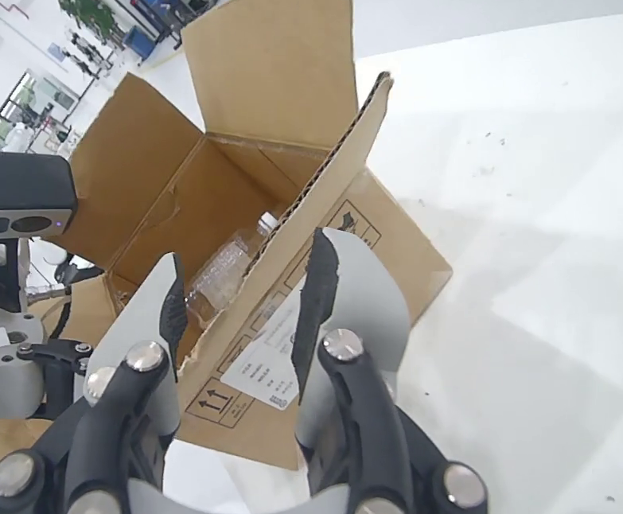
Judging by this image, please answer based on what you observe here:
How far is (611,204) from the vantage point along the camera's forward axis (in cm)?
31.3

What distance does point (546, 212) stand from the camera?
0.340 m

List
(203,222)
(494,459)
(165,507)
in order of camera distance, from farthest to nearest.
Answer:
(203,222), (494,459), (165,507)

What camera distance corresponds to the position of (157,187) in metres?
0.431

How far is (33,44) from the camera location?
5551mm

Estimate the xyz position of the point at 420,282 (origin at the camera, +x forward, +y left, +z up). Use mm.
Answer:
(337, -88, -23)

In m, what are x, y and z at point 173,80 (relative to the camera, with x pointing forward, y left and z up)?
(4.169, 1.586, 2.010)

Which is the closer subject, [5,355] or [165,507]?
[165,507]

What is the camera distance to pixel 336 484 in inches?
2.73

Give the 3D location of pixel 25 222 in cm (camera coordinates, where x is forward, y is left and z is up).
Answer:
(15.2, 12.9, 1.5)

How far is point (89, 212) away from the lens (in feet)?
1.301

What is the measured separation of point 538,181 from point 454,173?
8.0cm

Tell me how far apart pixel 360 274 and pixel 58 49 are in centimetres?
774.3

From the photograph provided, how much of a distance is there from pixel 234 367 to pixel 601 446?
9.15 inches

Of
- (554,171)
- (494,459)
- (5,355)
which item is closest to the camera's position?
(5,355)

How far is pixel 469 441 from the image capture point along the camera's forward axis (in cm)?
28.9

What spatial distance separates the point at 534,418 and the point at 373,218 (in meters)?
0.174

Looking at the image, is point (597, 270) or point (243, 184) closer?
point (597, 270)

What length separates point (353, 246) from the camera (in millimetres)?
113

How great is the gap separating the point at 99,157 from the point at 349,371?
409mm

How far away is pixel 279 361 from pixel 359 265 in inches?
7.25

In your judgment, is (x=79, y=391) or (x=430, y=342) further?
(x=430, y=342)

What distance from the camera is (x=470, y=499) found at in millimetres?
68
